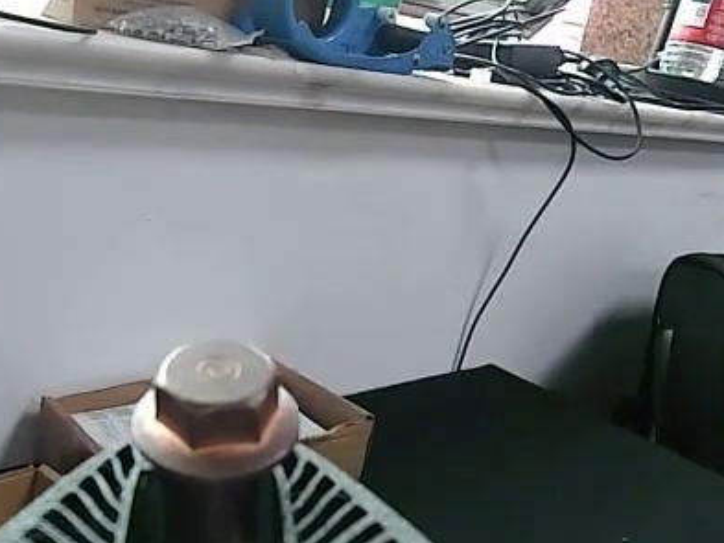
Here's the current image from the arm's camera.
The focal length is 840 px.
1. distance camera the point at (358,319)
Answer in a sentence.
The point at (358,319) sits 28.9 in from the camera.
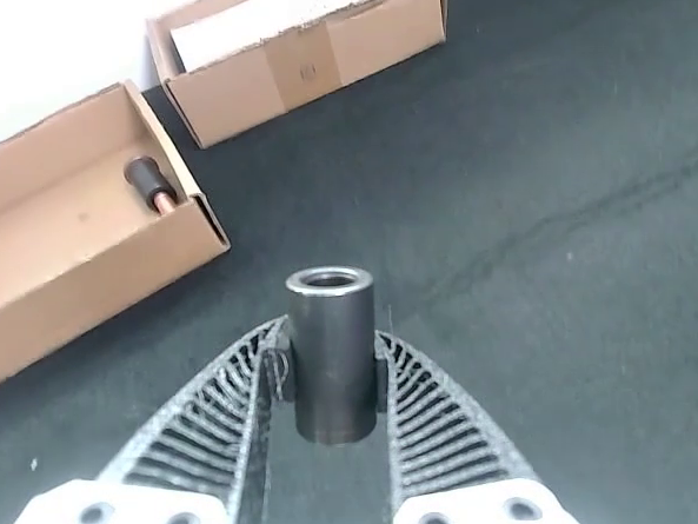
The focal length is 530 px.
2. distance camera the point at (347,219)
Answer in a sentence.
The point at (347,219) sits 11.5 in from the camera.
